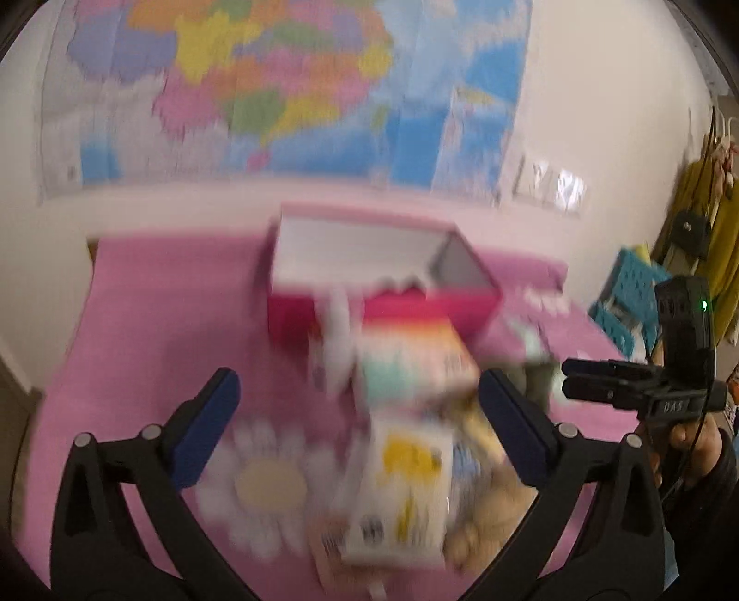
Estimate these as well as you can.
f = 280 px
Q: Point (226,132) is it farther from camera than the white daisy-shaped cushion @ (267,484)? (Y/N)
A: Y.
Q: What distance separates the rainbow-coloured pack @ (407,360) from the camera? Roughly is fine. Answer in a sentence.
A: The rainbow-coloured pack @ (407,360) sits 26 cm from the camera.
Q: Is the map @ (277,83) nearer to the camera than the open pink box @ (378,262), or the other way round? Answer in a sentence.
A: Between the open pink box @ (378,262) and the map @ (277,83), the one more in the foreground is the map.
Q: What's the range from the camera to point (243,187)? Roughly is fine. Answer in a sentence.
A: In camera coordinates, point (243,187) has a depth of 39 cm.
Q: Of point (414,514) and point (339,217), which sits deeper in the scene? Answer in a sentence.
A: Between point (414,514) and point (339,217), the object deeper in the scene is point (339,217).
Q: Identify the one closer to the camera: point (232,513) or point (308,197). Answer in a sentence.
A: In the depth comparison of point (232,513) and point (308,197), the closer one is point (232,513).
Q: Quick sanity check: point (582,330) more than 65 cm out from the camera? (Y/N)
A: N.
